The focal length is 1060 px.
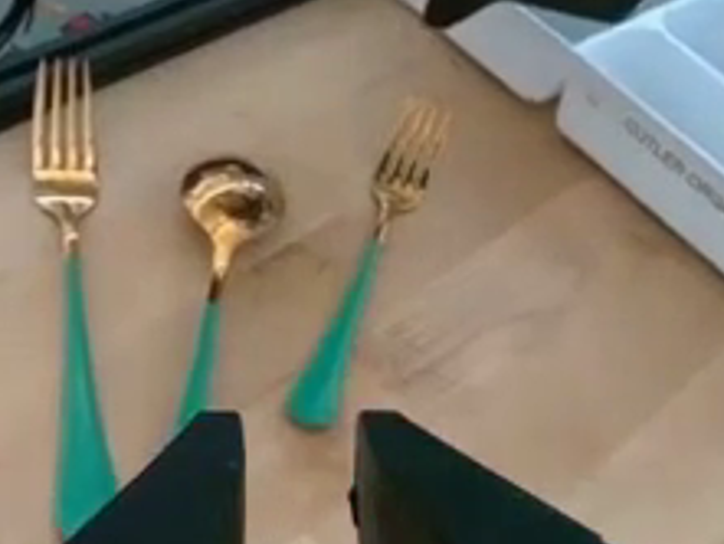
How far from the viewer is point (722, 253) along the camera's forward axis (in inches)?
18.35

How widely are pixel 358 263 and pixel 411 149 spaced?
7.5cm

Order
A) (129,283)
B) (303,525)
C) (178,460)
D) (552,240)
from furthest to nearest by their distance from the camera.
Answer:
1. (552,240)
2. (129,283)
3. (303,525)
4. (178,460)

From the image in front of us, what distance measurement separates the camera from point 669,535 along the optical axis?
390 mm

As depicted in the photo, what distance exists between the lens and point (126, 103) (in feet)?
1.49

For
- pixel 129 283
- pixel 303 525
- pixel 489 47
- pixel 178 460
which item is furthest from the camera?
pixel 489 47

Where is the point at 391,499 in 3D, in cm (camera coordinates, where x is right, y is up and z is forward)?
(0.2, -1.9, 9.1)

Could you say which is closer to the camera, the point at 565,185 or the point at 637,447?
the point at 637,447

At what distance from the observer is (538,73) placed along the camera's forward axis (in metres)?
0.50

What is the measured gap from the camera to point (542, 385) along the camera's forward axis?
0.42m

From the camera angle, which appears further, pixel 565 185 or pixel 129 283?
pixel 565 185

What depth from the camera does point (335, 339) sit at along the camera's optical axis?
40.2 cm

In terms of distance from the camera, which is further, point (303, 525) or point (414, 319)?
point (414, 319)

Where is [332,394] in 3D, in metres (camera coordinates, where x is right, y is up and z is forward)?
(-0.012, -0.044, 0.384)

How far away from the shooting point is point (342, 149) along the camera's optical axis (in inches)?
18.55

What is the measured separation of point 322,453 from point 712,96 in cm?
24.9

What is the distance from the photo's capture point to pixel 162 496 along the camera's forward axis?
8.3 centimetres

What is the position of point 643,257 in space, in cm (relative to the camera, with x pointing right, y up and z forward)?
(11.8, 0.6, 47.8)

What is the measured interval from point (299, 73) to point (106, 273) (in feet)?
0.50

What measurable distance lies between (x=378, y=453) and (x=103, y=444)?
0.884ft

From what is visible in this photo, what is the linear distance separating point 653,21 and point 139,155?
24.0cm

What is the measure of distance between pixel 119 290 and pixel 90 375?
0.04 m

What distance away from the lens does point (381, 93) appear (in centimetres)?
50.3
